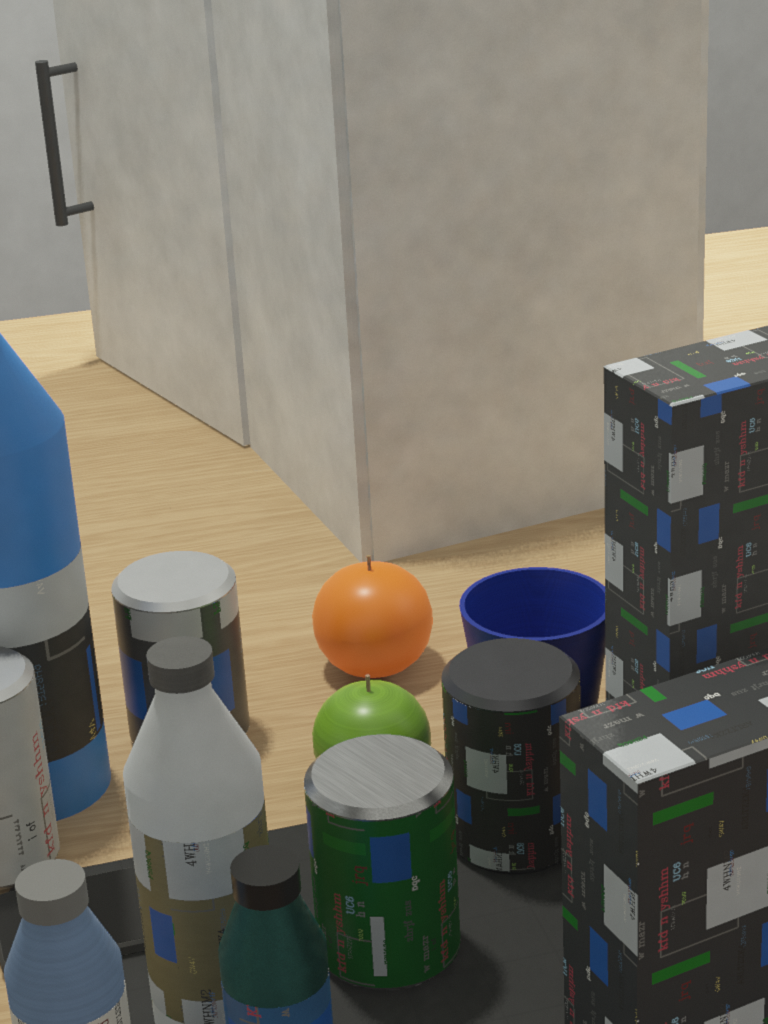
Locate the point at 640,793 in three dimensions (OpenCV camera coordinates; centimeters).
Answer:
(10.2, 11.2, 81.7)

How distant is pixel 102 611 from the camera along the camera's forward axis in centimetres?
141.6

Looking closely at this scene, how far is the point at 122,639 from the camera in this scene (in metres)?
1.215

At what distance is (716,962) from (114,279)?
104.2cm

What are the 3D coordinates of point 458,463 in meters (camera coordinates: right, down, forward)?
(0.053, -0.034, 1.454)

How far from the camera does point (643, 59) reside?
1388mm

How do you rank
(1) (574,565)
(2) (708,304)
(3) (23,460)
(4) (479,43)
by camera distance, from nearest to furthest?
1. (3) (23,460)
2. (4) (479,43)
3. (1) (574,565)
4. (2) (708,304)

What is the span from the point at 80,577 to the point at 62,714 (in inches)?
3.12

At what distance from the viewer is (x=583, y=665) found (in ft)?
3.822

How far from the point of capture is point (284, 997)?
0.891m

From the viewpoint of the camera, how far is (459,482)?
4.792 feet

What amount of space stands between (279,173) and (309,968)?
2.304 ft

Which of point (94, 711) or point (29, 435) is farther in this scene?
point (94, 711)

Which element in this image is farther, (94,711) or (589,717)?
(94,711)

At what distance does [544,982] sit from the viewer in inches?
40.60

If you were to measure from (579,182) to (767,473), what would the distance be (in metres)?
0.531

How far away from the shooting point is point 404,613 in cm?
128.0
